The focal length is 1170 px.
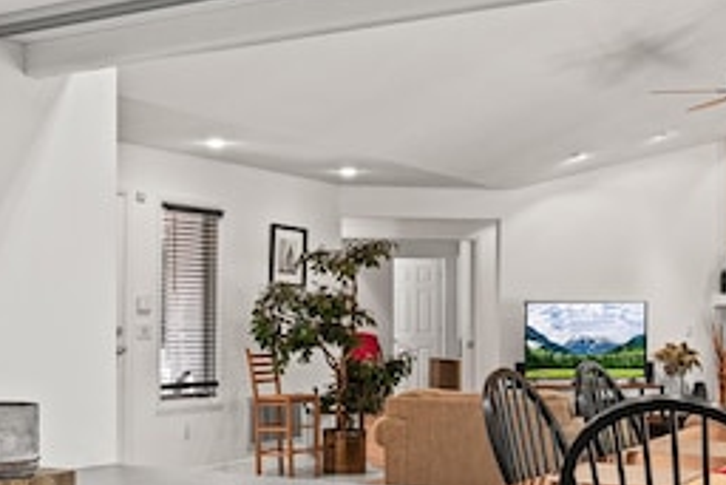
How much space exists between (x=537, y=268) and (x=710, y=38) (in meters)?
4.00

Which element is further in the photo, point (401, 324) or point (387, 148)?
point (401, 324)

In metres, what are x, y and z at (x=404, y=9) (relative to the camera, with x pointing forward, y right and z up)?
(1.72, 0.06, 0.34)

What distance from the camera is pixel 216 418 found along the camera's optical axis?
8922 millimetres

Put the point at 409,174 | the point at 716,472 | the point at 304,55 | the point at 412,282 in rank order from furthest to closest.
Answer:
the point at 412,282 > the point at 409,174 > the point at 304,55 > the point at 716,472

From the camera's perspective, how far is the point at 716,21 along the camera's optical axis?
7.81 meters

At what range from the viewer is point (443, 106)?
8.16m

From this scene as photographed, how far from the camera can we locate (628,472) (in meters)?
3.01

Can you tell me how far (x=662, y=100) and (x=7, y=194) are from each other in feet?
26.3

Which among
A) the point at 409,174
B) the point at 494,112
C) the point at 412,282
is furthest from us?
the point at 412,282

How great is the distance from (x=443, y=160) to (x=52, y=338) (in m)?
7.67

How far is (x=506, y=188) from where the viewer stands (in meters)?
11.6

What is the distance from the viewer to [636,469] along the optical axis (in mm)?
3087

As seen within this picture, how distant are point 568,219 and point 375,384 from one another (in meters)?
3.59

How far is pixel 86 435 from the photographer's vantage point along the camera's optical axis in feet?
7.26

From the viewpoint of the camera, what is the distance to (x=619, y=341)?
11.4 m

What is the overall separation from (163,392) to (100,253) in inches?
248

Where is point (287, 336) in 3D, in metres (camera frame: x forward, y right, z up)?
(8.98, -0.58, -0.73)

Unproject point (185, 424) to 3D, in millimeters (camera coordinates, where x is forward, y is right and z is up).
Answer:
(8595, -1322, -1354)

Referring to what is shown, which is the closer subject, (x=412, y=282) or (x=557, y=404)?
(x=557, y=404)

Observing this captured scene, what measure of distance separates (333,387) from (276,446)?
670 millimetres

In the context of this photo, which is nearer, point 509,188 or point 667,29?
point 667,29

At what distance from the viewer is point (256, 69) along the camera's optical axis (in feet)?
21.6
